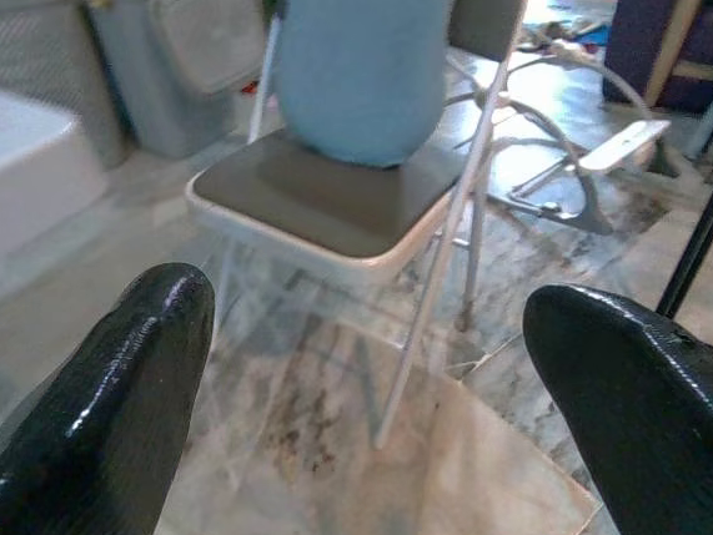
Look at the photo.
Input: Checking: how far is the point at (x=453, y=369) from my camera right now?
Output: 1.00 meters
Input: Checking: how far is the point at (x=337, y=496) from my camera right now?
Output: 0.83 meters
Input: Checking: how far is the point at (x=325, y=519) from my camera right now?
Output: 0.81 meters
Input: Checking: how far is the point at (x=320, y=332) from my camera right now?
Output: 1.07 meters
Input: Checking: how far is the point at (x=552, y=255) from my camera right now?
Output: 1.24 meters
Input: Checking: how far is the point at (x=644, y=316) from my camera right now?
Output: 0.08 meters
